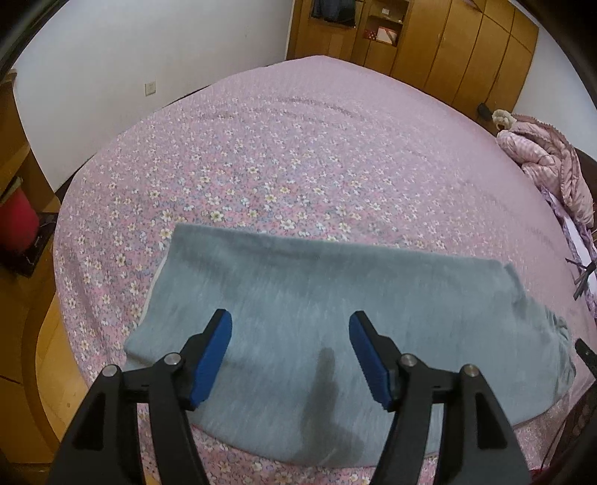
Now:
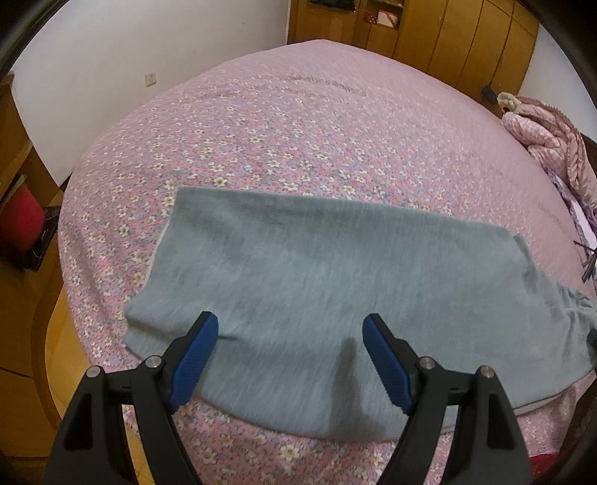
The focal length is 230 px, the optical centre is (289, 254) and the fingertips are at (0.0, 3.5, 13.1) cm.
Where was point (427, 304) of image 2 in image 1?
[416, 343]
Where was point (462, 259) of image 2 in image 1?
[453, 296]
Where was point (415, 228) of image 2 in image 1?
[408, 268]
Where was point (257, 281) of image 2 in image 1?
[254, 322]
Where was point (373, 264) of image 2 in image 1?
[366, 304]
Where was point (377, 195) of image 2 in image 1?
[371, 232]
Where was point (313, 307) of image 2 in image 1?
[308, 348]
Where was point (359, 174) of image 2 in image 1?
[355, 210]
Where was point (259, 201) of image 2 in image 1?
[257, 242]
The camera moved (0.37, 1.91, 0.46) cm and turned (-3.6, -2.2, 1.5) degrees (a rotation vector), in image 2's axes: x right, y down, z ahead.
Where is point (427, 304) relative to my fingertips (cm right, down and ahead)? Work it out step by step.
Match in image 1: (416, 343)
Lens distortion: too large to triangulate
Depth by eye ~ 14.3 cm
Right of the camera ~ 10.1 cm
Down from the camera ~ 3.6 cm
Offset = (right, down, depth) - fingertips = (10.1, 3.6, 14.3) - (0.0, 3.5, 13.1) = (10.1, 0.1, 1.2) cm
Between the fingers? no
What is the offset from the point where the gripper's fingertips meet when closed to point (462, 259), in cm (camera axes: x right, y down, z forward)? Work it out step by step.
Match in image 1: (453, 296)
Lens distortion: too large to triangulate
Depth by eye ~ 16.0 cm
Right of the camera ~ 15.3 cm
Down from the camera ~ 0.5 cm
Offset = (right, down, depth) - fingertips = (15.3, 0.5, 16.0) - (0.0, 3.5, 13.1) = (15.3, -3.0, 2.9) cm
Between the fingers? no
